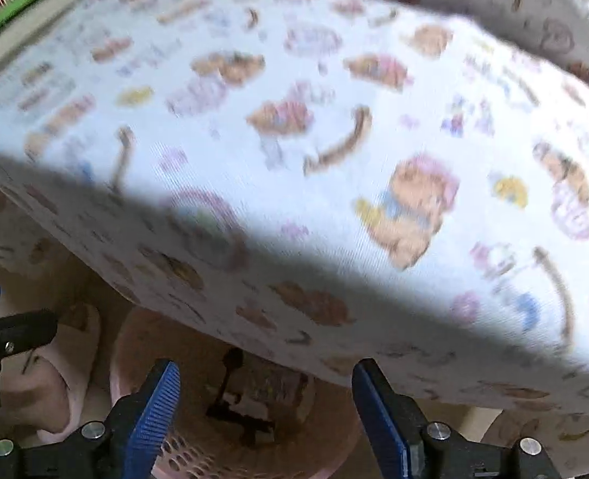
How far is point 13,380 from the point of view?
13.51 inches

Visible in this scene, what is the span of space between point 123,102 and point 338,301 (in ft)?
0.439

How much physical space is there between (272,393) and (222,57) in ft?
1.398

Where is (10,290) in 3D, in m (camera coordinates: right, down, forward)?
(-0.418, 0.062, 0.359)

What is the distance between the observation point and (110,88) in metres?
0.146

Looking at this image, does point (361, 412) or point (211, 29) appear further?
point (211, 29)

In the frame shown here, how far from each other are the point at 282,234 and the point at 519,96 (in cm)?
15.9

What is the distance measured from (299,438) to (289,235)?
39.3cm

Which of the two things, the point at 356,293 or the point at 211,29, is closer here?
the point at 356,293

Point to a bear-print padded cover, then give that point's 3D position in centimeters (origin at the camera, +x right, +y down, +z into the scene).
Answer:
(322, 156), at (1.0, -2.9, 11.4)

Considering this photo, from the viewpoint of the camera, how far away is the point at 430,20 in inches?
7.12

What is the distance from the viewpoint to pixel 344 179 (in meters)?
0.109

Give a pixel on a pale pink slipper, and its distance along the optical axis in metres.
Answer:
(72, 374), 0.420 metres

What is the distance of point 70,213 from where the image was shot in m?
0.155

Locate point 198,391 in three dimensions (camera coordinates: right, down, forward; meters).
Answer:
(-0.138, 0.218, 0.434)

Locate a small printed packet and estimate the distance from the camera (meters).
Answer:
(240,401), 0.437 meters

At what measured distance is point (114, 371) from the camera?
0.269 m

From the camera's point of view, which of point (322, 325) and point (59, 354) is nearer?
point (322, 325)

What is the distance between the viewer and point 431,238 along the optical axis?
0.322 ft

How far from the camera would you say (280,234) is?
10.0 centimetres
